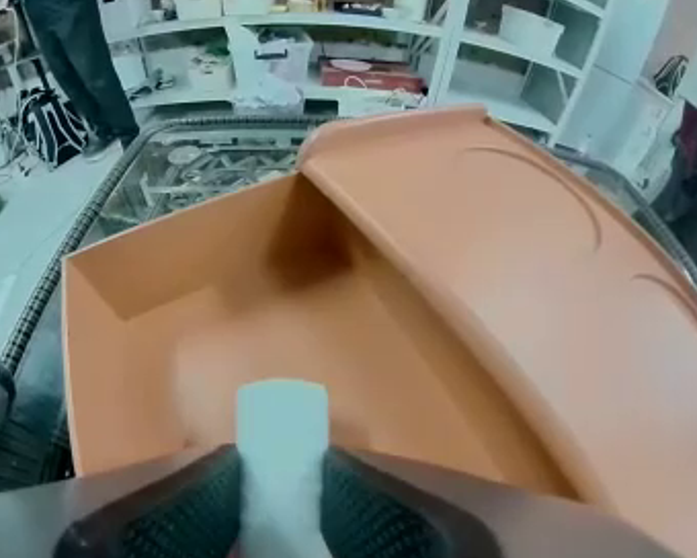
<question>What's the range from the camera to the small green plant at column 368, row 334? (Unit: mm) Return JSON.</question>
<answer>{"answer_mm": null}</answer>
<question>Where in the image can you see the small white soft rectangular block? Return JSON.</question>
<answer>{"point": [281, 470]}</answer>
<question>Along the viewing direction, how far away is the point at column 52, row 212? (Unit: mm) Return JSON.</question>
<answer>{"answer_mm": 1082}</answer>
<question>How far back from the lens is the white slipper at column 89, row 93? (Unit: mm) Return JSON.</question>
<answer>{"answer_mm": null}</answer>
